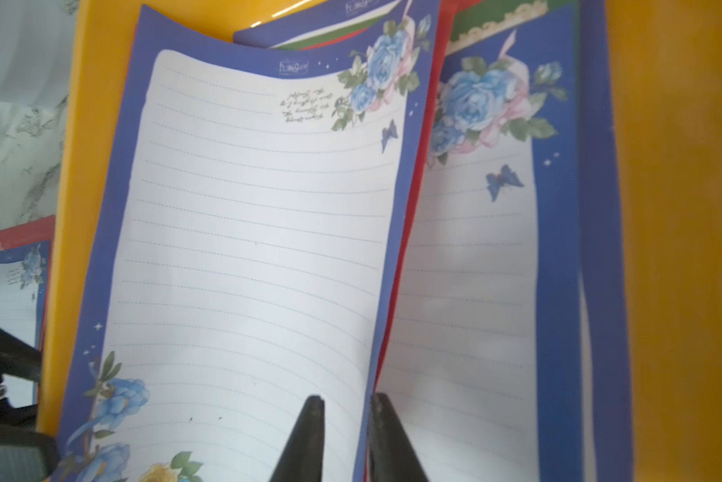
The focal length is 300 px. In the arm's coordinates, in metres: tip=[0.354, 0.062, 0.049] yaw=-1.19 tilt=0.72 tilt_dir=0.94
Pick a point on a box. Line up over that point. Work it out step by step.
Box: pixel (686, 210)
Where the gripper would land: (367, 388)
Error right in the picture ≈ 0.098 m
Error up in the picture ≈ 0.059 m
Picture right, in the arm's axes = (cos(yaw), sin(yaw)) = (cos(-1.19), sin(-1.19)) = (0.372, -0.928)
Picture up, in the arm's axes = (-sin(yaw), cos(yaw)) = (0.928, 0.372)
Move = error right · picture right + error up · picture up = 0.098 · (0.372, -0.928) + 0.059 · (0.928, 0.372) = (0.091, -0.069) m
Target = tip + move = (0.354, 0.062) + (0.091, -0.069) = (0.445, -0.007) m
Distance to move = √(0.091² + (-0.069)²) = 0.114 m
Lined up before moving (within 0.02 m)? 0.114 ≥ 0.02, so no
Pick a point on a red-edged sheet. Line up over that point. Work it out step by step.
Red-edged sheet: pixel (415, 202)
Where the gripper would land: (367, 388)
Error right in the picture ≈ 0.022 m
Error up in the picture ≈ 0.069 m
Picture right, in the arm's axes = (cos(yaw), sin(yaw)) = (cos(-1.19), sin(-1.19)) = (0.372, -0.928)
Picture up, in the arm's axes = (-sin(yaw), cos(yaw)) = (0.928, 0.372)
Move = error right · picture right + error up · picture up = 0.022 · (0.372, -0.928) + 0.069 · (0.928, 0.372) = (0.072, 0.005) m
Target = tip + move = (0.354, 0.062) + (0.072, 0.005) = (0.426, 0.067) m
Distance to move = √(0.072² + 0.005²) = 0.072 m
Lined up before moving (within 0.02 m)? 0.072 ≥ 0.02, so no
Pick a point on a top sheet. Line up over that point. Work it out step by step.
Top sheet: pixel (252, 239)
Where the gripper would land: (367, 388)
Error right in the picture ≈ -0.055 m
Error up in the picture ≈ 0.059 m
Picture right, in the arm's axes = (cos(yaw), sin(yaw)) = (cos(-1.19), sin(-1.19)) = (0.372, -0.928)
Picture up, in the arm's axes = (-sin(yaw), cos(yaw)) = (0.928, 0.372)
Move = error right · picture right + error up · picture up = -0.055 · (0.372, -0.928) + 0.059 · (0.928, 0.372) = (0.034, 0.073) m
Target = tip + move = (0.354, 0.062) + (0.034, 0.073) = (0.388, 0.135) m
Distance to move = √(0.034² + 0.073²) = 0.081 m
Lined up before moving (within 0.02 m)? 0.081 ≥ 0.02, so no
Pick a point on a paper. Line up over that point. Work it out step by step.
Paper: pixel (475, 265)
Where the gripper would land: (367, 388)
Error right in the picture ≈ 0.042 m
Error up in the picture ≈ 0.045 m
Picture right, in the arm's axes = (cos(yaw), sin(yaw)) = (cos(-1.19), sin(-1.19)) = (0.372, -0.928)
Picture up, in the arm's axes = (-sin(yaw), cos(yaw)) = (0.928, 0.372)
Move = error right · picture right + error up · picture up = 0.042 · (0.372, -0.928) + 0.045 · (0.928, 0.372) = (0.057, -0.022) m
Target = tip + move = (0.354, 0.062) + (0.057, -0.022) = (0.411, 0.040) m
Distance to move = √(0.057² + (-0.022)²) = 0.061 m
Lined up before moving (within 0.02 m)? 0.061 ≥ 0.02, so no
